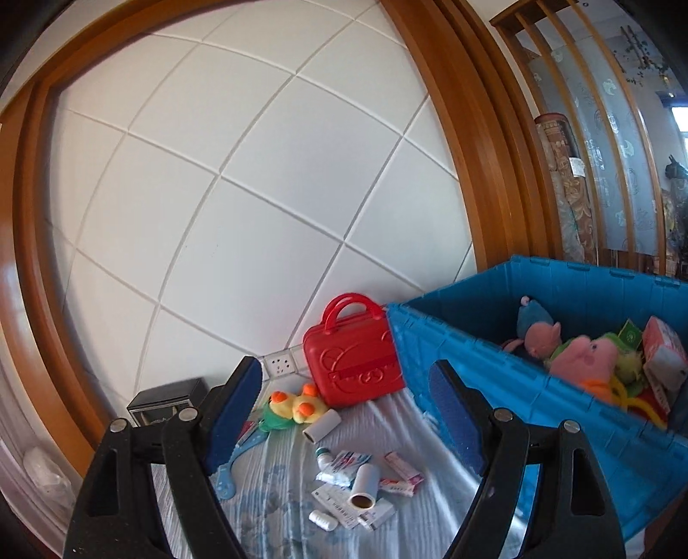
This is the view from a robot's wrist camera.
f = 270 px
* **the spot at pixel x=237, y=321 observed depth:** 72 cm.
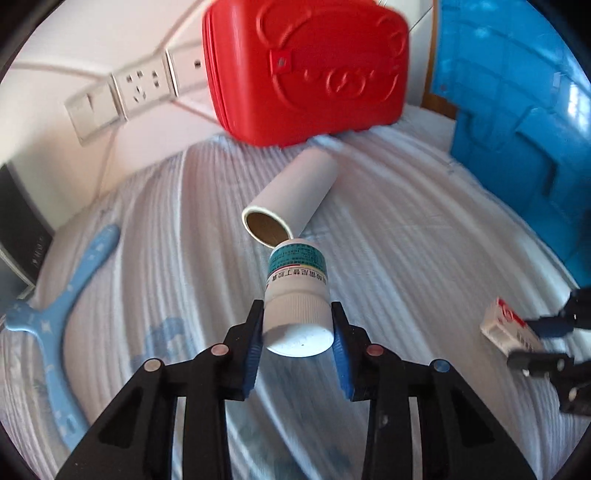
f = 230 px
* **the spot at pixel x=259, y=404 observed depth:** 11 cm.
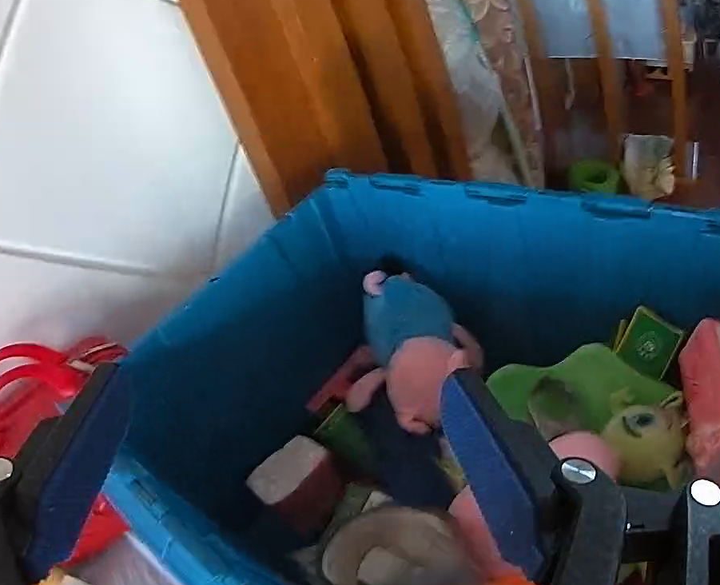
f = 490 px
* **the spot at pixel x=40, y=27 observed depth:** 48 cm.
